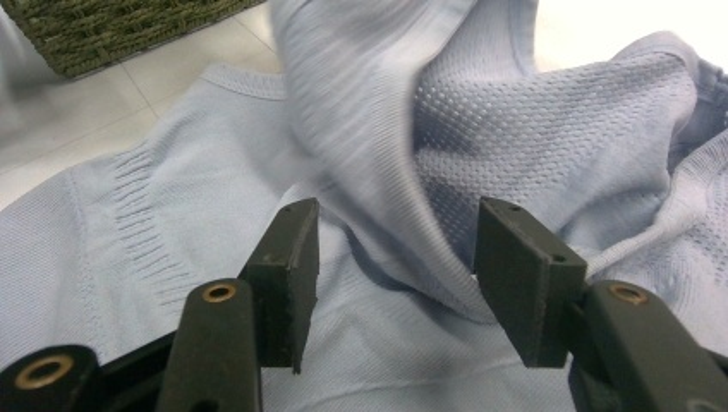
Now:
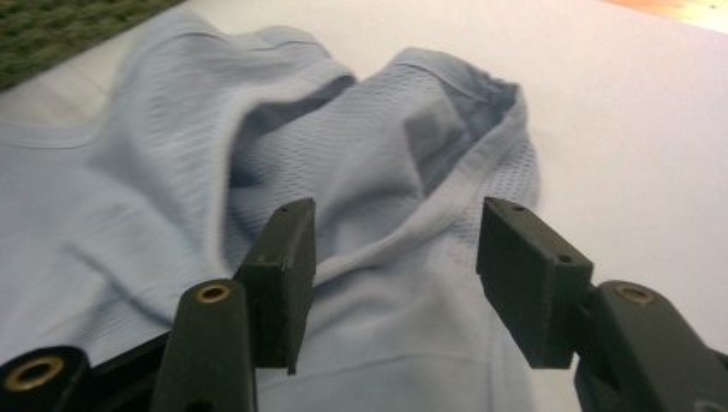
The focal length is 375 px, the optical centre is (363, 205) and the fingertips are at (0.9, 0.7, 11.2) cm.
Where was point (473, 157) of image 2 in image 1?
[700, 158]
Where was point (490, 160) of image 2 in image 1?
[718, 163]
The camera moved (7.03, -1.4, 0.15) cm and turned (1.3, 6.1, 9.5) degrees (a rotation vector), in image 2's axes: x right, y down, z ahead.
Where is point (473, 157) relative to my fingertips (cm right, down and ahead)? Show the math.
Same point in image 1: (700, 158)
Lens distortion: small
With the camera's turn undone = (700, 158) rotated by (-1.3, -6.1, -9.5) degrees = (623, 123)
Disparity in x = 623 - 473 = 150 px
Pixels from centre = 623 - 363 = 260 px
Depth = (focal length * move right - pixels from centre * move ahead) / disparity = (375 * 7.03 - 260 * 0.15) / 150 = (2636.25 - 39) / 150 = 2597.25 / 150 = 17.3 cm
Right of the camera = (x - centre x) * depth / focal length = (473 - 363) * 17.3 / 375 = 5.1 cm
Down from the camera = (y - centre y) * depth / focal length = (157 - 205) * 17.3 / 375 = -2.2 cm
Offset = (right, down, depth) - fingertips = (5.1, -2.2, 17.3) - (0.9, 0.7, 11.2) = (4.2, -2.9, 6.1) cm
Between the fingers? no
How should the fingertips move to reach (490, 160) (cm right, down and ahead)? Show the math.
Same point in image 1: (718, 163)
Lens distortion: small
With the camera's turn undone = (718, 163) rotated by (-1.3, -6.1, -9.5) degrees = (638, 125)
Disparity in x = 638 - 490 = 148 px
Pixels from centre = 638 - 363 = 275 px
Depth = (focal length * move right - pixels from centre * move ahead) / disparity = (375 * 7.03 - 275 * 0.15) / 148 = (2636.25 - 41.25) / 148 = 2595 / 148 = 17.5 cm
Right of the camera = (x - centre x) * depth / focal length = (490 - 363) * 17.5 / 375 = 5.9 cm
Down from the camera = (y - centre y) * depth / focal length = (160 - 205) * 17.5 / 375 = -2.1 cm
Offset = (right, down, depth) - fingertips = (5.9, -2.1, 17.5) - (0.9, 0.7, 11.2) = (5.0, -2.8, 6.3) cm
Between the fingers? no
